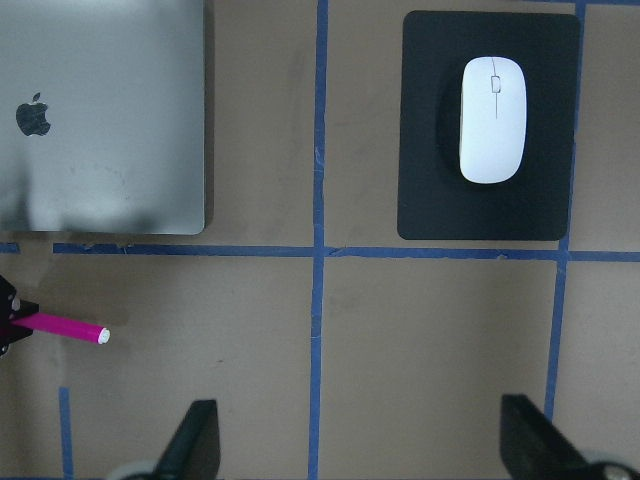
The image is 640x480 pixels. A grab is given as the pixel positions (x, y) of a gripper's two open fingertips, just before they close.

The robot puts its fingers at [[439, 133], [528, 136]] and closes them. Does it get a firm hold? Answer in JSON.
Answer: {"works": true}

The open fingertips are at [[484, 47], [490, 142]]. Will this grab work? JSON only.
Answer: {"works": false, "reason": "finger_hits_object"}

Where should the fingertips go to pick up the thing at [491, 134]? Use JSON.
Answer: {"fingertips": [[443, 119], [527, 124]]}

